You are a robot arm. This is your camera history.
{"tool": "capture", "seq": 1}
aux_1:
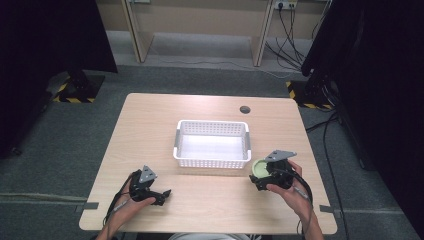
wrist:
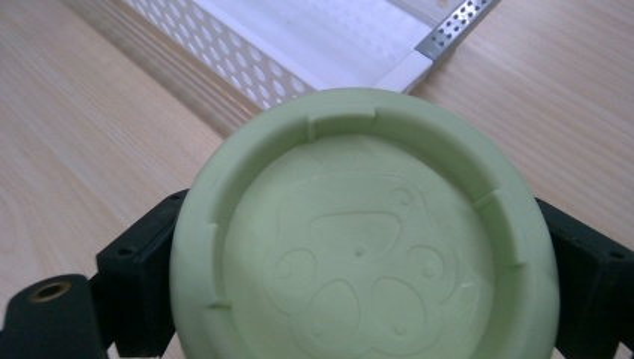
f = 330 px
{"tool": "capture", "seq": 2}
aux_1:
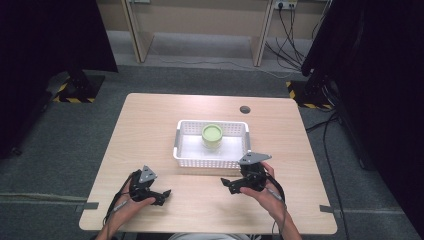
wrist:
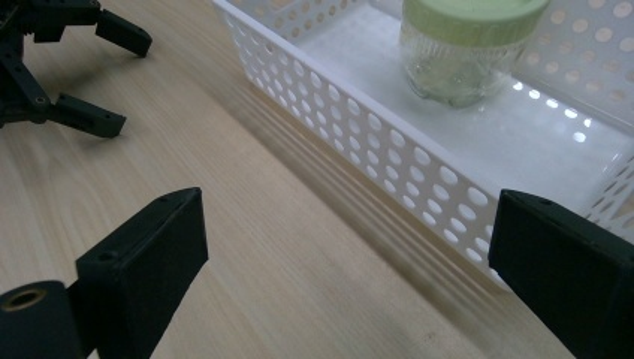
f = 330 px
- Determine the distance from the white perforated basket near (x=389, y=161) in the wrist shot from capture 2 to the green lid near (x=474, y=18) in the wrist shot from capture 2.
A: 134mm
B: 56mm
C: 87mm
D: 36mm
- C: 87mm
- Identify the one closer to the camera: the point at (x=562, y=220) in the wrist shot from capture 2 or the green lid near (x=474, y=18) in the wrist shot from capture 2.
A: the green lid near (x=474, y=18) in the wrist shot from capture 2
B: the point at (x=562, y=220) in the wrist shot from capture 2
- B: the point at (x=562, y=220) in the wrist shot from capture 2
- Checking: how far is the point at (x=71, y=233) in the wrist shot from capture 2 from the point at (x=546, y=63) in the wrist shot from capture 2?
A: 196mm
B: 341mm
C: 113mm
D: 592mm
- B: 341mm
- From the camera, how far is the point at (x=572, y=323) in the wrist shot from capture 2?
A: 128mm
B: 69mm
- B: 69mm
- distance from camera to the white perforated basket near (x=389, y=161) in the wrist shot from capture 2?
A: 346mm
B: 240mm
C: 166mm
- C: 166mm
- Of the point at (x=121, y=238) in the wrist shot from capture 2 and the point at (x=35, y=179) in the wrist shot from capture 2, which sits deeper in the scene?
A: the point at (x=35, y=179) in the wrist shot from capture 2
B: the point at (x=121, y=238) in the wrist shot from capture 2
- A: the point at (x=35, y=179) in the wrist shot from capture 2
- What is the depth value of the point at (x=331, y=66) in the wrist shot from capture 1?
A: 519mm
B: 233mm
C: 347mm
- B: 233mm
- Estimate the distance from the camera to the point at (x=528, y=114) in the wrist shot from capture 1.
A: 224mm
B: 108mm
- A: 224mm
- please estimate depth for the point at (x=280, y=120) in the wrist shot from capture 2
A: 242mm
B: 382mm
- A: 242mm
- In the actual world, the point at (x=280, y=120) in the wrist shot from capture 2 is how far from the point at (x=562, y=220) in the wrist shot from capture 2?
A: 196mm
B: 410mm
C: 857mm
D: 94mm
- A: 196mm
